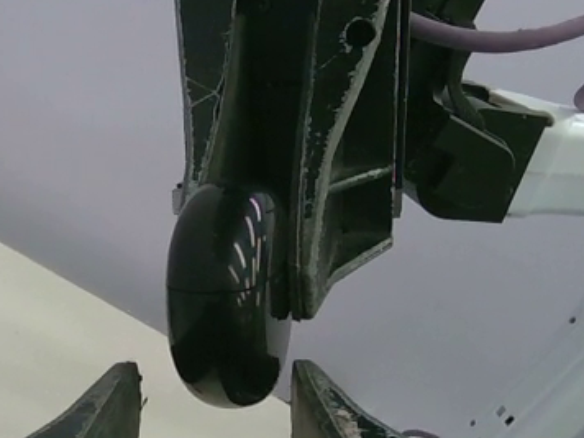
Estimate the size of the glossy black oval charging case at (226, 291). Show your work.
True span ~ 4.7 cm
Opposite edges: (223, 187), (231, 405)
Span in pixels = sqrt((231 - 223)**2 + (405 - 187)**2) = 218 px
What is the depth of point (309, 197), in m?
0.154
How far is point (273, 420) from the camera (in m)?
0.748
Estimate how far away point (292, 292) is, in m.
0.148
